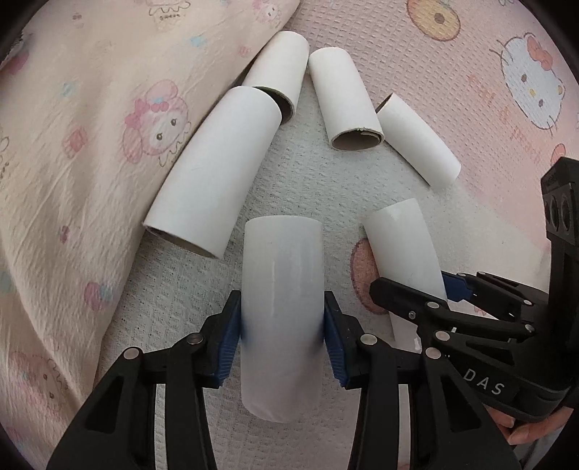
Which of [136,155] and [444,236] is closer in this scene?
[136,155]

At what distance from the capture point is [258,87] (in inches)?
4.85

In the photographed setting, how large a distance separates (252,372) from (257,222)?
0.245ft

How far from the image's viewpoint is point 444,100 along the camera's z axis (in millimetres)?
173

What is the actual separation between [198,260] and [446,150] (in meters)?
0.238

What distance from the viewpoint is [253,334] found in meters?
0.099

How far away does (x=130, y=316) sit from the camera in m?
0.113

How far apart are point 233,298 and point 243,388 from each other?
0.051 m

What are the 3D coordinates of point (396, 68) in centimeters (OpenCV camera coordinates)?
(11.8, -18.8, 16.3)

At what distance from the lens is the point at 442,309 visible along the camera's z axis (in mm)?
96

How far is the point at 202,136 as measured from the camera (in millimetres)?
109

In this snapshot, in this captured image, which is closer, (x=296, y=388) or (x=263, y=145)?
(x=296, y=388)

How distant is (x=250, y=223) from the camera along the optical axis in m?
0.109

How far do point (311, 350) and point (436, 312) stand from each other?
69mm

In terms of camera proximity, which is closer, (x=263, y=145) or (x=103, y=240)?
(x=103, y=240)

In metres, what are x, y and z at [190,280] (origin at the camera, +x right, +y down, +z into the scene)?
(-0.059, 0.023, 0.127)

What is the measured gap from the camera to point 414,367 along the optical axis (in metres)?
0.065

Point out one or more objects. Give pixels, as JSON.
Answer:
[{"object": "bed", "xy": [417, 54]}]
